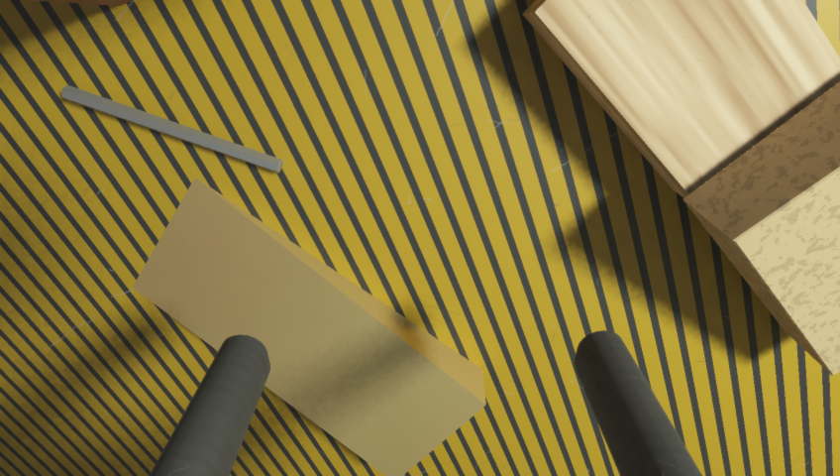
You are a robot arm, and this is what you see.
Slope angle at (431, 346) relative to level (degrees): 90
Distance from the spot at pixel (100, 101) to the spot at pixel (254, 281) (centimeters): 8.6
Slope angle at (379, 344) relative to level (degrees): 8
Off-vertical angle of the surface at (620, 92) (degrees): 90
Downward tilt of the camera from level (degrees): 65
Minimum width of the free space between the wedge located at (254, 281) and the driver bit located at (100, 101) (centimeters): 1.5
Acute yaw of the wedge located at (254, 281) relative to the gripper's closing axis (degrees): 38
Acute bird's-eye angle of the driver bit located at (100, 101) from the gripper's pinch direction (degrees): 20
